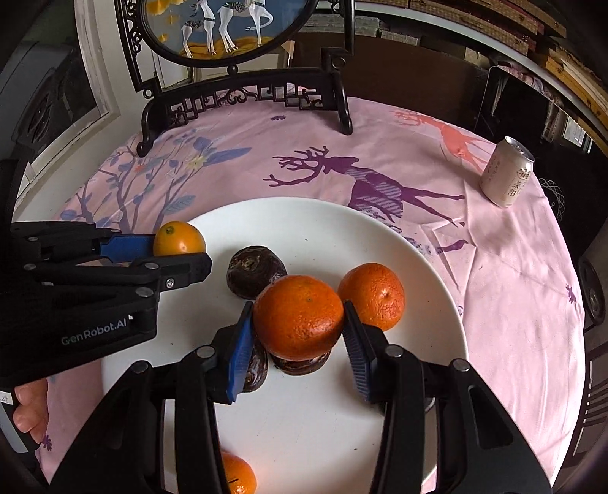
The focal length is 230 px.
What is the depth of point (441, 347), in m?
0.126
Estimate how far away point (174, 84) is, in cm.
97.3
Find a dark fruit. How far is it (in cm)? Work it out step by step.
Position in the image: (254, 266)
Opposite edges: (229, 288), (274, 253)
Span in the image = sqrt((274 - 229)^2 + (288 - 253)^2) = 57 px
Real span: about 4.2 cm
Distance = focal length * real span / span in the image = 230 * 4.2 / 57 = 16.9 cm
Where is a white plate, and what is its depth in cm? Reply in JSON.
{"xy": [307, 434], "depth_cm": 11.4}
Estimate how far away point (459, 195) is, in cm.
24.1
